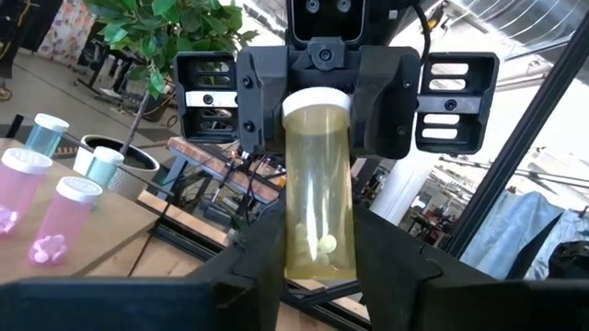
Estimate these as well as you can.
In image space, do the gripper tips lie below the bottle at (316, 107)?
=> yes
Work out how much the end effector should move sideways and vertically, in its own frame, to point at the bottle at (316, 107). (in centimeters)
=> 0.3 to the left and 3.9 up
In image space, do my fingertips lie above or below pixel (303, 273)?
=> above
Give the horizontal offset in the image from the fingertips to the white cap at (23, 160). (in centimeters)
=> 20.2 to the left
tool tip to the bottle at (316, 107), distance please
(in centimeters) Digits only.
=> 4.1
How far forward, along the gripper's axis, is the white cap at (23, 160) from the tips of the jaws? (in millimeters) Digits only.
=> 99
